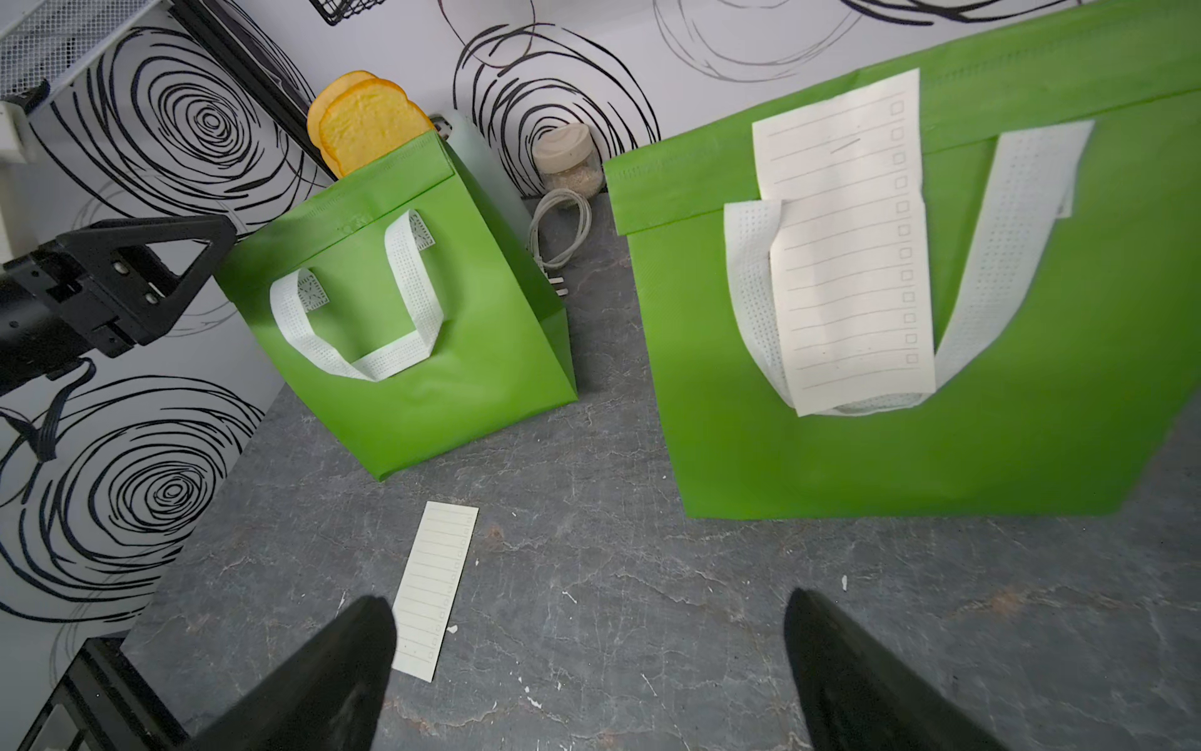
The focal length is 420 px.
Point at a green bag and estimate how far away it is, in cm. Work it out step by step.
Location: (1036, 436)
Endpoints: (903, 58), (909, 513)
Span in pixels = sqrt((909 - 903)**2 + (513 - 58)**2) = 455 px
Actual span ~ 22.3 cm
Distance = focal length * actual span / span in pixels = 420 * 22.3 / 455 = 20.6 cm
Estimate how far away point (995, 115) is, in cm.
17.2
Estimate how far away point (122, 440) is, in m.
0.566
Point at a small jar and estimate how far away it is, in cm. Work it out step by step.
Location: (565, 149)
Endpoints: (541, 174), (598, 154)
Span in pixels = sqrt((598 - 541)**2 + (174 - 154)**2) = 60 px
Actual span ~ 8.0 cm
Distance = focal length * actual span / span in pixels = 420 * 8.0 / 60 = 56.0 cm
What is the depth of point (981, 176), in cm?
18.2
